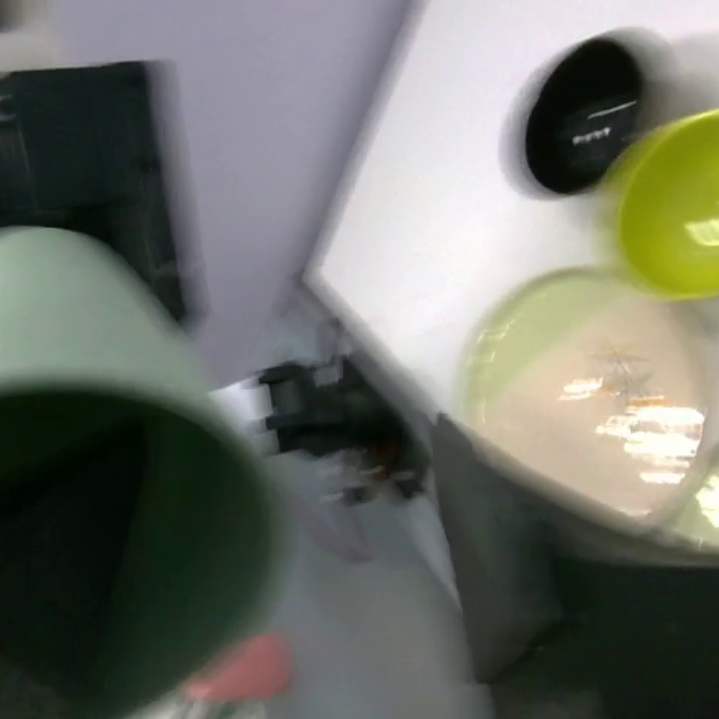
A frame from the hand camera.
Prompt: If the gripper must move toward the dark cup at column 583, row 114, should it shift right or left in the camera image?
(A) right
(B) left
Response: A

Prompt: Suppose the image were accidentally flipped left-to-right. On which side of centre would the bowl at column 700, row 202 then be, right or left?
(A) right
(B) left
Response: B

